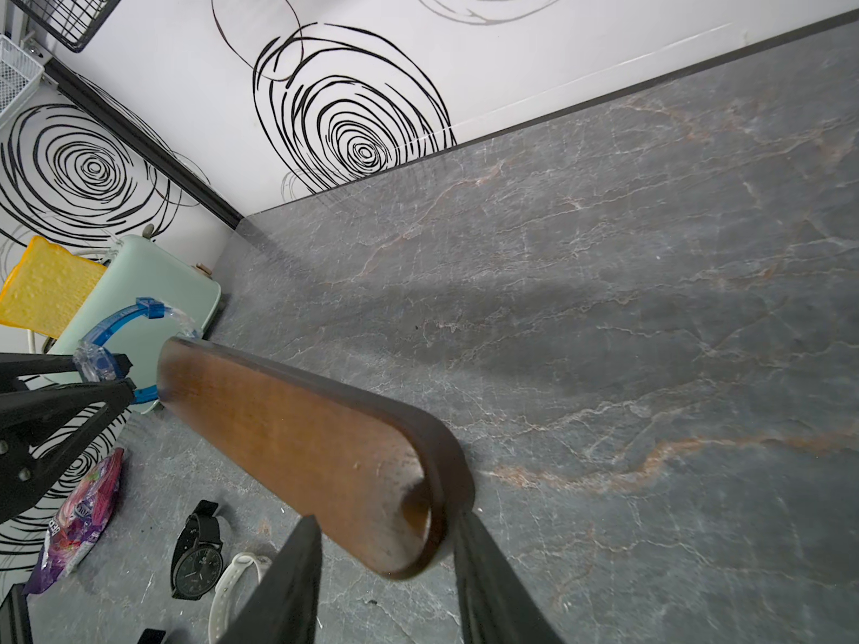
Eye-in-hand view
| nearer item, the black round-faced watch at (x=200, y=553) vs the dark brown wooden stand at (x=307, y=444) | dark brown wooden stand |
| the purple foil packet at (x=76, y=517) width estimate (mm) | 69 |
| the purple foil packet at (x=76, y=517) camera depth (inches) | 19.7 |
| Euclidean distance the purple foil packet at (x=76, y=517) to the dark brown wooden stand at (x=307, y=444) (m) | 0.584 |
